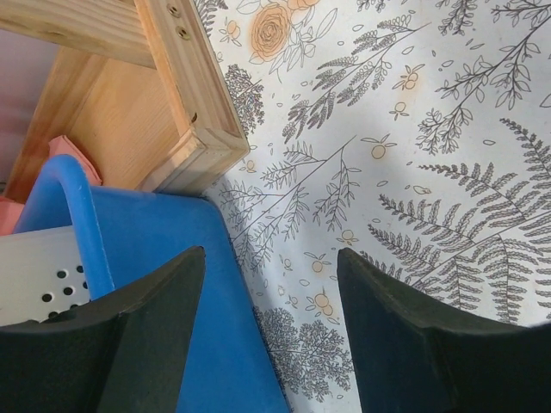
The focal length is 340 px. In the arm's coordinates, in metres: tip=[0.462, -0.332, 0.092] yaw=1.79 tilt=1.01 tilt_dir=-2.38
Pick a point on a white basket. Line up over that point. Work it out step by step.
White basket: at (43, 281)
Going straight down, the gripper lands at: (354, 233)
Offset right in the image ~ -0.112 m
Offset up in the image ~ -0.021 m
Image right, in the arm's axes = (cos(yaw), sin(yaw)) = (cos(1.79), sin(1.79)) = (-0.217, 0.976)
Image up, in the arm's axes = (-sin(yaw), cos(yaw)) = (-0.976, -0.217)
Move = offset right * image right + offset up * image up = -0.112 * (-0.217, 0.976) + (-0.021) * (-0.976, -0.217) = (0.045, -0.105) m
New position = tip + move = (0.462, -0.332) + (0.045, -0.105) = (0.507, -0.437) m
Distance to move = sqrt(0.045**2 + (-0.105)**2) = 0.114 m
Already lined up (within 0.02 m)? 0.114 >= 0.02, so no
